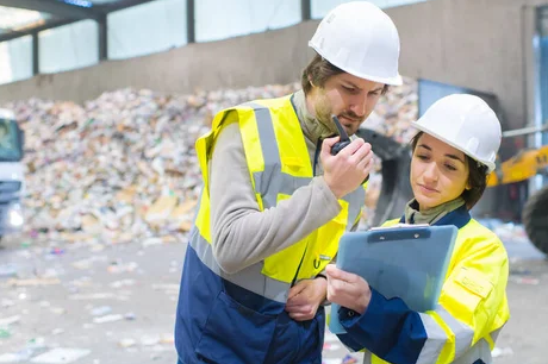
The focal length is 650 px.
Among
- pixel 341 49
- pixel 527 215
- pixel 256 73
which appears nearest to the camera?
pixel 341 49

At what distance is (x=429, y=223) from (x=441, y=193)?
0.29 ft

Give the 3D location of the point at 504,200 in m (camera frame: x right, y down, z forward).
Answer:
(4.71, 0.38, 13.26)

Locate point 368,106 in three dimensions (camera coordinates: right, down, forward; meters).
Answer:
(0.26, -0.21, 1.77)

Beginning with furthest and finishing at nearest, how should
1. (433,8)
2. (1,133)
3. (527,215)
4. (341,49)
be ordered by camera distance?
(433,8) > (1,133) > (527,215) > (341,49)

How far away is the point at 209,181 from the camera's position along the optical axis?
1.73 meters

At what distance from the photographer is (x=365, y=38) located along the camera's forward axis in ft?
5.85

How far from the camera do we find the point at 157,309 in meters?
6.41

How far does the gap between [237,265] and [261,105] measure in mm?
446

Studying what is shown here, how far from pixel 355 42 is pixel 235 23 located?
17.8 m

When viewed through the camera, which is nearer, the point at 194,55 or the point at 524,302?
the point at 524,302

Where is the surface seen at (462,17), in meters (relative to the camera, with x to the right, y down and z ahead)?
(4.14, -3.62, 14.23)

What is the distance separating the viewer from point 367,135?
24.8ft

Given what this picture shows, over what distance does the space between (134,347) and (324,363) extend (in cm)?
153

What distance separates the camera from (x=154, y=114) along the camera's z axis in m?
16.4

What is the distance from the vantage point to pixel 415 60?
15.1 meters

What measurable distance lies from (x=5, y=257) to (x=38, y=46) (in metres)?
17.1

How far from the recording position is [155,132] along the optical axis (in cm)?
1593

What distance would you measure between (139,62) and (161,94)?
15.1 ft

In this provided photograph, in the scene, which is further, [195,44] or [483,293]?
[195,44]

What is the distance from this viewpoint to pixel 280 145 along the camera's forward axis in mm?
1659

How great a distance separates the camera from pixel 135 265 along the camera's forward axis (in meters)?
9.04

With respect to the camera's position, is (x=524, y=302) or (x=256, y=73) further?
(x=256, y=73)
